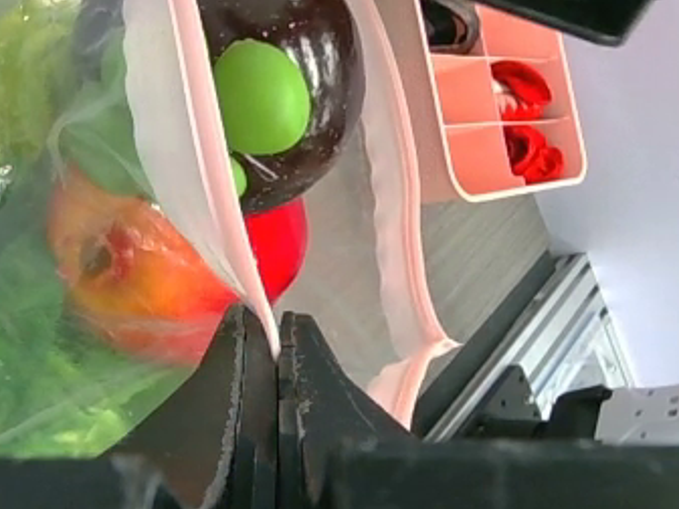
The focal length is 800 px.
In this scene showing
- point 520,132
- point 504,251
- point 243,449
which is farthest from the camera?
point 504,251

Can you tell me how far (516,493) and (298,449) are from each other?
0.05 meters

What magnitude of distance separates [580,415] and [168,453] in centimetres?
59.9

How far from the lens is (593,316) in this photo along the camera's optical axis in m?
0.93

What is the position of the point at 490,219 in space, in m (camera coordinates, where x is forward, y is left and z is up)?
(0.800, -0.148, 0.036)

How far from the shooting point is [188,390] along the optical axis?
99mm

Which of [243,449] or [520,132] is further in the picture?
[520,132]

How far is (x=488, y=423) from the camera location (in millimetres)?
723

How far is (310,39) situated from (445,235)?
1.900ft

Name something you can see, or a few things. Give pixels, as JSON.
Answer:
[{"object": "zipper", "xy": [172, 37]}]

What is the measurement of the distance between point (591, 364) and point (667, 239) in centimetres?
16.0

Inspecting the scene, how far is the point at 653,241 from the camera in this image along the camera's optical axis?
2.900 feet

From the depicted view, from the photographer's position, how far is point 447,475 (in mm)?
34

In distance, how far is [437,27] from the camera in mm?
647

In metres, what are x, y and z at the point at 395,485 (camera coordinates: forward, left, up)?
(0.033, -0.002, -0.010)

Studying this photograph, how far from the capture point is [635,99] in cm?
82.0

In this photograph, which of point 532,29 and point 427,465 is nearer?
point 427,465

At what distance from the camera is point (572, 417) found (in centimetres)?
63.9
